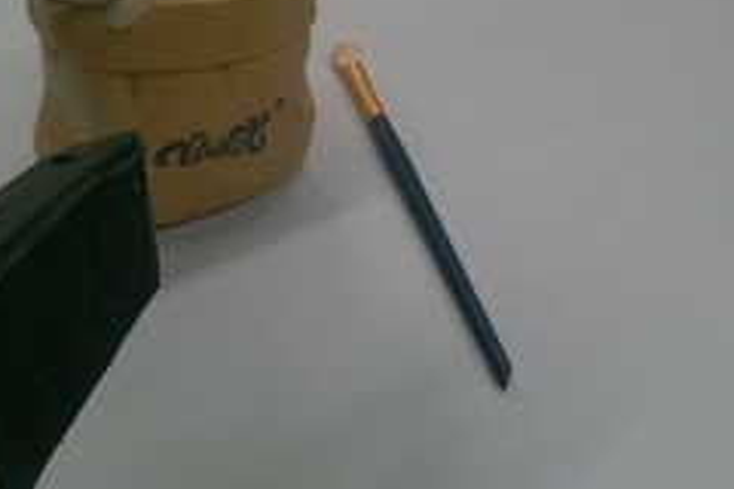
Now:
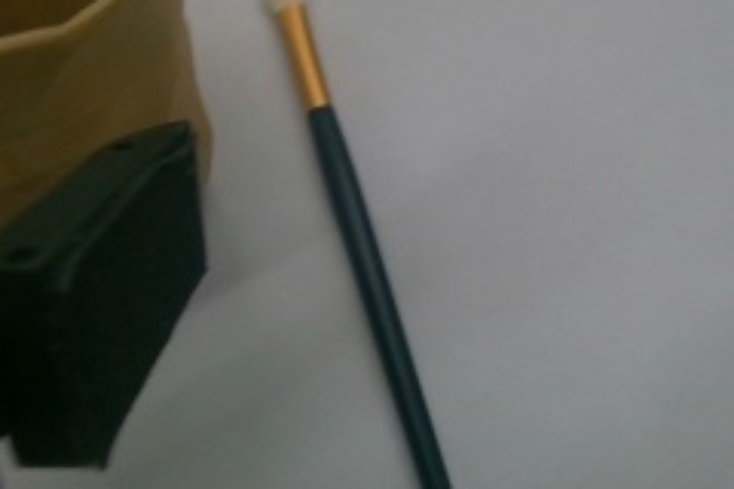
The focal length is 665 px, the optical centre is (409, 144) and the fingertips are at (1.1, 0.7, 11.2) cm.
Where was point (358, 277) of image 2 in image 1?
[415, 216]
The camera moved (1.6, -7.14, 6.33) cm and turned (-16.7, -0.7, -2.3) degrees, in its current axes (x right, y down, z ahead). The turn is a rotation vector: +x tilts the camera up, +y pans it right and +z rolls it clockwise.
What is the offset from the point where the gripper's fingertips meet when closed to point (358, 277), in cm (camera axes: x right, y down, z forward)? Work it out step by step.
Match in image 1: (415, 216)
Lens distortion: small
Without the rotation = (415, 216) rotated by (16.7, 0.7, 2.3) degrees = (424, 21)
Disparity in y = 21 - 277 = -256 px
Pixels from centre = 21 - 144 = -123 px
Depth = (focal length * move down - pixels from centre * move ahead) / disparity = (665 * (-7.14) - (-123) * 6.33) / (-256) = (-4748.1 - (-778.59)) / (-256) = -3969.51 / (-256) = 15.5 cm
Right of the camera = (x - centre x) * depth / focal length = (358 - 409) * 15.5 / 665 = -1.2 cm
Down from the camera = (y - centre y) * depth / focal length = (277 - 144) * 15.5 / 665 = 3.1 cm
From the fingertips = (right, down, depth) - fingertips = (-1.2, 3.1, 15.5) - (1.1, 0.7, 11.2) = (-2.3, 2.4, 4.3) cm
Would closing now pinch that exact spot? no
